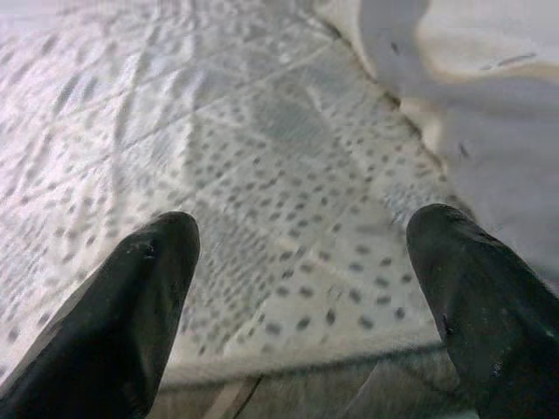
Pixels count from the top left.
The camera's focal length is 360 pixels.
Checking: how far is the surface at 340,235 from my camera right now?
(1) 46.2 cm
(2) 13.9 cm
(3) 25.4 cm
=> 3
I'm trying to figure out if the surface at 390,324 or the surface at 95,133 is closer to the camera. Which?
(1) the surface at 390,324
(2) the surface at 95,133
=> 1
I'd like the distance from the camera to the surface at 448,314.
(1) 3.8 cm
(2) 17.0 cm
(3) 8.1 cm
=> 3
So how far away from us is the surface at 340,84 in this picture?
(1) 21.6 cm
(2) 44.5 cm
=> 2
